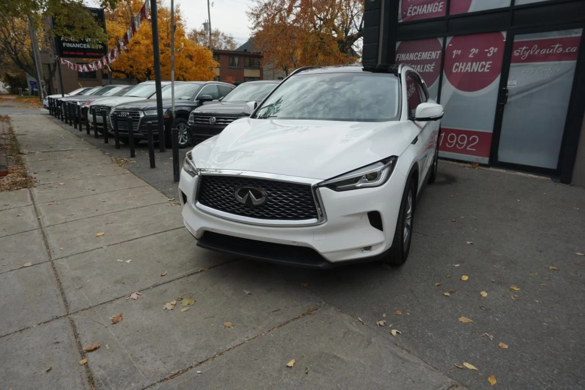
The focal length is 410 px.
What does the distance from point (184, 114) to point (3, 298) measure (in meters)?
7.77

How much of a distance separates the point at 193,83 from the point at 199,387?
10.5m

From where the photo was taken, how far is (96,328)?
9.77 feet

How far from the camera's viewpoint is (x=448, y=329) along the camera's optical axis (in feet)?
9.62

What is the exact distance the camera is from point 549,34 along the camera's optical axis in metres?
6.68

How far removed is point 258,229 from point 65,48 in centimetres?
1617

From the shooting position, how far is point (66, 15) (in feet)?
36.0

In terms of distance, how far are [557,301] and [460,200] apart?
282 centimetres

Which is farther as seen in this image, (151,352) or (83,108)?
(83,108)

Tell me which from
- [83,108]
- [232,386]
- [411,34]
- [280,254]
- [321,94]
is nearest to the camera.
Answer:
[232,386]

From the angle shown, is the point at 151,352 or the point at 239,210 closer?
the point at 151,352

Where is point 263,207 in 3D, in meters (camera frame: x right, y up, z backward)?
(-0.23, -0.10, -3.16)

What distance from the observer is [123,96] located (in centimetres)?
1307

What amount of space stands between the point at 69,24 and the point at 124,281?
11.6 m

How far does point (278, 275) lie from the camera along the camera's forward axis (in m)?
3.73

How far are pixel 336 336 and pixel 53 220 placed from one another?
4.14m

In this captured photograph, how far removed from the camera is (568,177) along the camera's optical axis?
6555mm

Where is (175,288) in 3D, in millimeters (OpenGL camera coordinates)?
(-1005, -803, -3508)

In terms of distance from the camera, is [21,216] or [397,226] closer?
[397,226]

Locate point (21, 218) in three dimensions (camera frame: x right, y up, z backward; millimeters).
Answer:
(-3490, -306, -5266)

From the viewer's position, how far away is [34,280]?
144 inches

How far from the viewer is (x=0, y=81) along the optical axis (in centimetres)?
7431

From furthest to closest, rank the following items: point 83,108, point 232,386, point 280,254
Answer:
point 83,108, point 280,254, point 232,386
